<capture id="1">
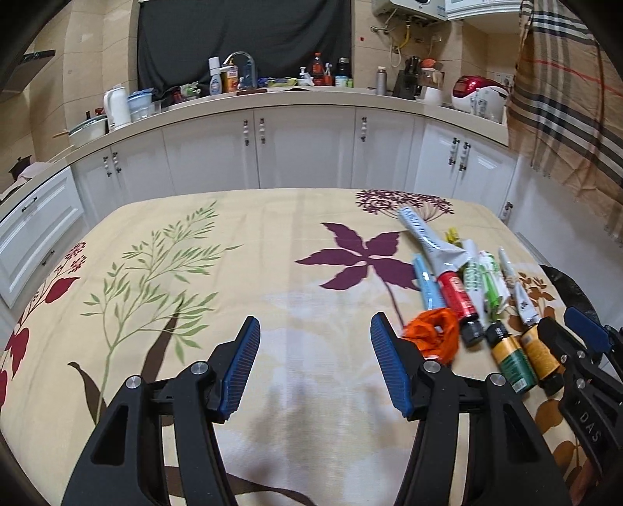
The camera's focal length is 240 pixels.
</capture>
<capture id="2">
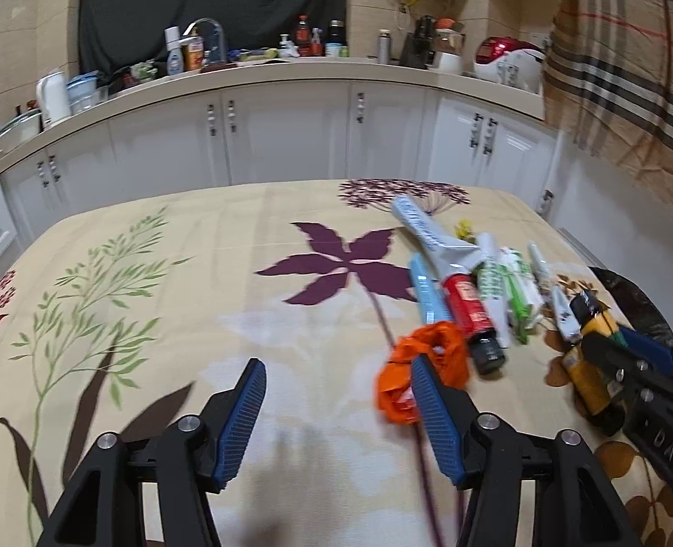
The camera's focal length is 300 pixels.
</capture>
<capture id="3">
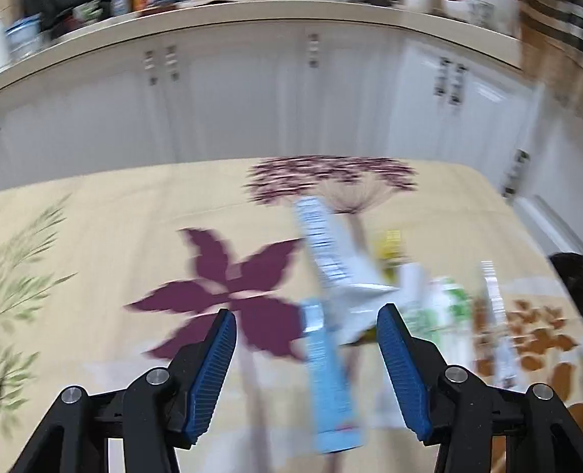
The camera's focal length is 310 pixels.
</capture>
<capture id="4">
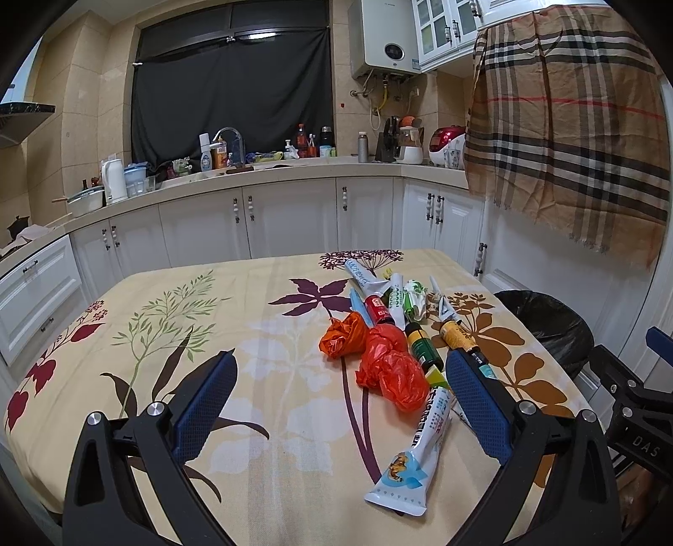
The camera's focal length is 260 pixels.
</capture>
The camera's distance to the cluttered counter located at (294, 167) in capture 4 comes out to one hundred five centimetres.
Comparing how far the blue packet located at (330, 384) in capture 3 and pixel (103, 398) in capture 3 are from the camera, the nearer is pixel (103, 398) in capture 3.
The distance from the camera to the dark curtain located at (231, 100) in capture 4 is one hundred thirty centimetres.
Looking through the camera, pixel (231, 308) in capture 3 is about nineteen centimetres away.
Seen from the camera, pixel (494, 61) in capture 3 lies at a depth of fifty-two centimetres.
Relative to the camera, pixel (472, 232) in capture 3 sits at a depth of twenty-four centimetres.
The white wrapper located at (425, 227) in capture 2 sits twenty-four centimetres from the camera.
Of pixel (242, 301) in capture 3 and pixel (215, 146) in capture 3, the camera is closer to pixel (242, 301) in capture 3.
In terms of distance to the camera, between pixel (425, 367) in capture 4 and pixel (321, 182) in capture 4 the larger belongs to pixel (321, 182) in capture 4.
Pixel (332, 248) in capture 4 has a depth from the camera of one hundred twenty-nine centimetres.
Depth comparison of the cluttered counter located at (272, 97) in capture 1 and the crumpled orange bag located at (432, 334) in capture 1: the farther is the cluttered counter.
